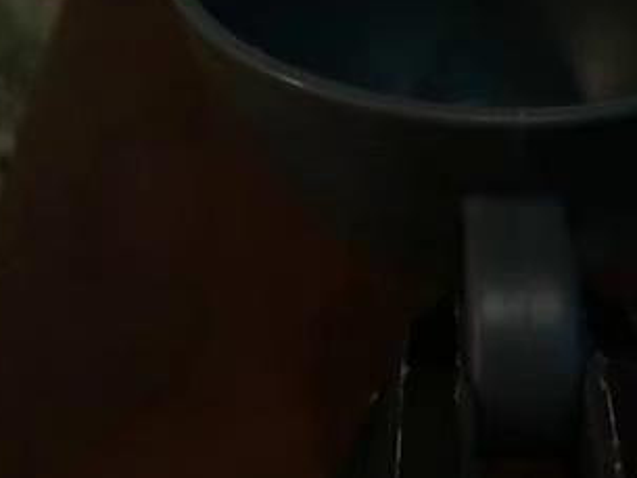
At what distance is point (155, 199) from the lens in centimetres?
28.2

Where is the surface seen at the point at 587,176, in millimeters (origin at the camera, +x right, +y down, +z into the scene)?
(31, -7, 96)

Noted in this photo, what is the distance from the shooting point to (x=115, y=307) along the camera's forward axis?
0.26m

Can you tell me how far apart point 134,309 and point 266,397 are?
0.181 ft

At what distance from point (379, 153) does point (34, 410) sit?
16.9 cm

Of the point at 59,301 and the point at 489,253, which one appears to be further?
the point at 59,301

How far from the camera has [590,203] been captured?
101 mm

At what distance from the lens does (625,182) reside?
0.323 feet

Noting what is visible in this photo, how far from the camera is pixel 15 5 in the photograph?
947 mm

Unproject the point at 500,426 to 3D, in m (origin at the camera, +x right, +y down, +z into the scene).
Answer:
(0.018, 0.018, 0.084)

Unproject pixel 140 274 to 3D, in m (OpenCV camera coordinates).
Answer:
(-0.051, 0.010, 0.261)

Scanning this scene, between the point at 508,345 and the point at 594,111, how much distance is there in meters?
0.03

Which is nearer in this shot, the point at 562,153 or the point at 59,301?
the point at 562,153

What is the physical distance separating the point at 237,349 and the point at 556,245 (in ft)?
0.49

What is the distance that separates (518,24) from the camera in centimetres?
17.6

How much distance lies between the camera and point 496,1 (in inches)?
6.91

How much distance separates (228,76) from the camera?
11.0 centimetres

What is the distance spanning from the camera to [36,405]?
0.24 m

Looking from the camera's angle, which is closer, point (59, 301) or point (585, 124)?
point (585, 124)

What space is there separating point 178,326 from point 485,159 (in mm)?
161
